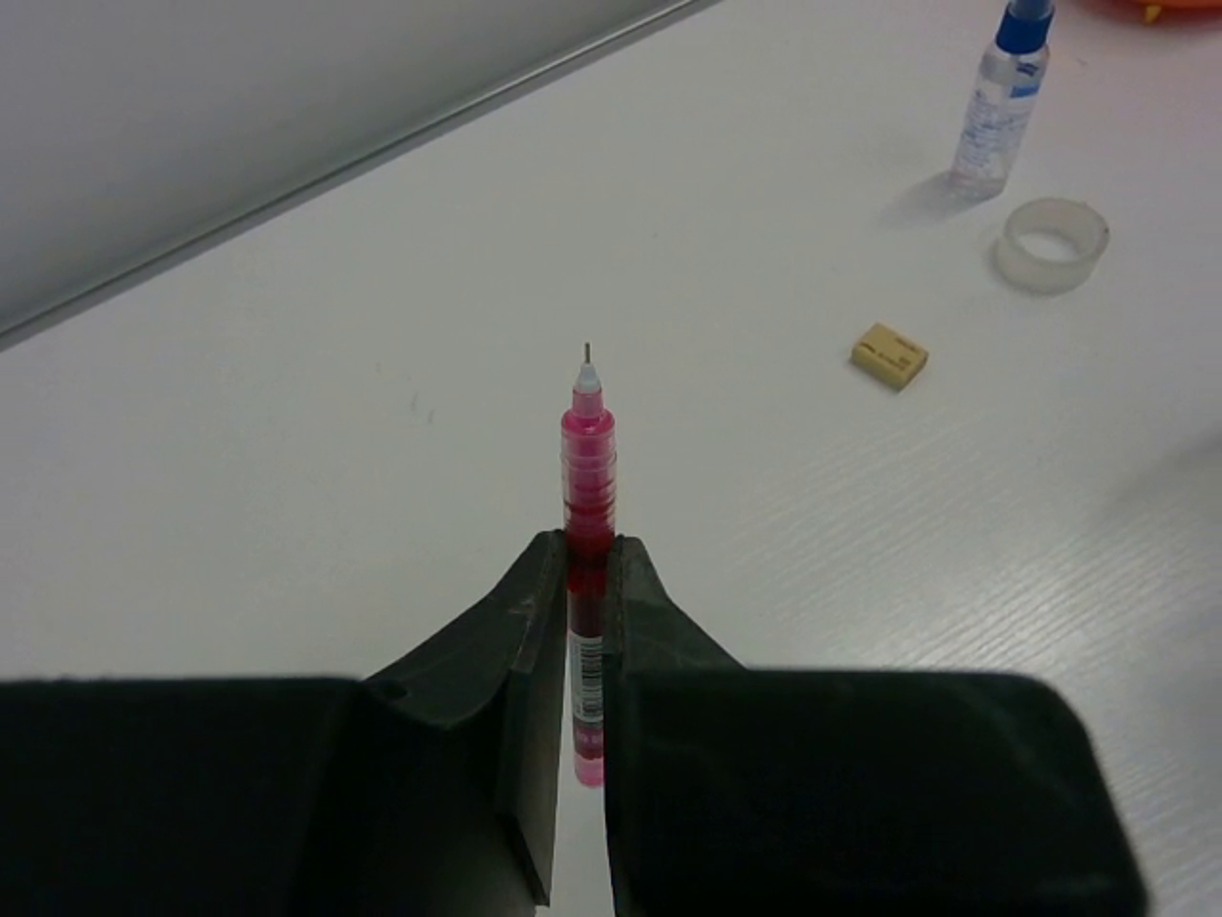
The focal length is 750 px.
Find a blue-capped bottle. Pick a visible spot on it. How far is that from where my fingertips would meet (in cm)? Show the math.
Where the fingertips would meet: pixel (586, 550), depth ≈ 14.9 cm
Blue-capped bottle: pixel (1007, 81), depth ≈ 37.1 cm
Forward = object depth − fingertip depth = 37.1 − 14.9 = 22.2 cm
Right of the fingertips ≈ 20.2 cm
Down from the fingertips ≈ -21.1 cm
Straight-line distance = √(forward² + right² + down²) = √(22.2² + 20.2² + (-21.1)²) = 36.7 cm
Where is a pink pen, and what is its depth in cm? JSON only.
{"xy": [587, 425], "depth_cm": 12.6}
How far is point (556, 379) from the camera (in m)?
0.428
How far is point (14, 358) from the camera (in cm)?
52.8
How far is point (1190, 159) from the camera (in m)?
0.419
